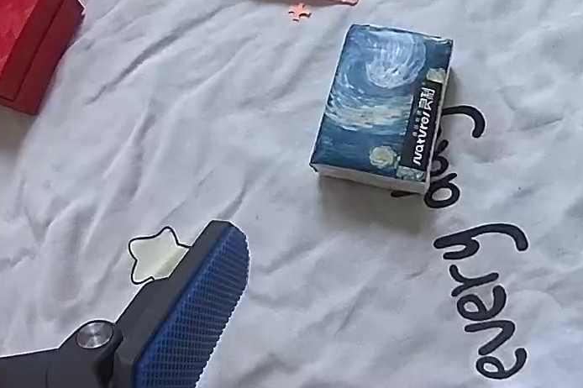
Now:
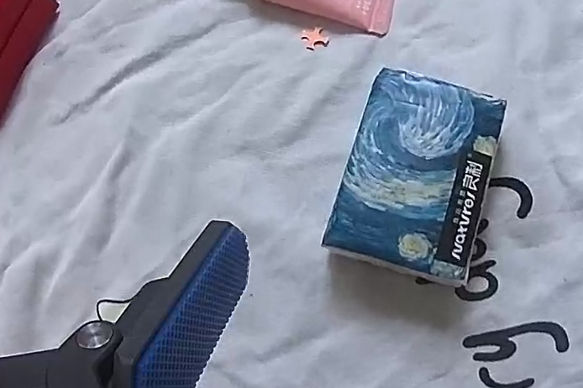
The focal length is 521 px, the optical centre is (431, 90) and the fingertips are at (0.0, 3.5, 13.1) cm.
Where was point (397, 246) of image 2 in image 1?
[368, 157]
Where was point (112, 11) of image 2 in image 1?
[130, 8]
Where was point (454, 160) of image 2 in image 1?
[411, 88]
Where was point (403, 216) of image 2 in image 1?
[372, 133]
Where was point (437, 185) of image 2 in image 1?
[398, 107]
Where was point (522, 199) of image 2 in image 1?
[476, 122]
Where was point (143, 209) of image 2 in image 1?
[166, 160]
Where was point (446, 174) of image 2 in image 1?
[405, 98]
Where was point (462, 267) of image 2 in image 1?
[423, 171]
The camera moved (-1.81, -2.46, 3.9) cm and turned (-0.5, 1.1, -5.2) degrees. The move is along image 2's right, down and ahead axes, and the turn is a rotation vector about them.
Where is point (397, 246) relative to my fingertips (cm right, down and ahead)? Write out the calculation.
Match in image 1: (368, 157)
Lens distortion: small
Corrected for the turn = (368, 157) rotated by (0.5, -1.1, 5.2) degrees = (352, 146)
Parallax in y = 146 - 246 = -100 px
Pixels from centre = 146 - 90 = 56 px
Depth = (focal length * move down - pixels from centre * move ahead) / parallax = (521 * (-2.46) - 56 * 3.9) / (-100) = (-1281.66 - 218.4) / (-100) = -1500.06 / (-100) = 15.0 cm
Right of the camera ≈ -1.0 cm
Down from the camera ≈ 4.7 cm
From the fingertips = (right, down, depth) - fingertips = (-1.0, 4.7, 15.0) - (0.0, 3.5, 13.1) = (-1.0, 1.2, 1.9) cm
Between the fingers? no
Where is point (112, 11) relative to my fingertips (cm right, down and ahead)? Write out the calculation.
Match in image 1: (130, 8)
Lens distortion: too large to triangulate
Depth ≈ 19.3 cm
Right of the camera ≈ -13.8 cm
Down from the camera ≈ -3.4 cm
From the fingertips = (right, down, depth) - fingertips = (-13.8, -3.4, 19.3) - (0.0, 3.5, 13.1) = (-13.8, -6.9, 6.2) cm
Between the fingers? no
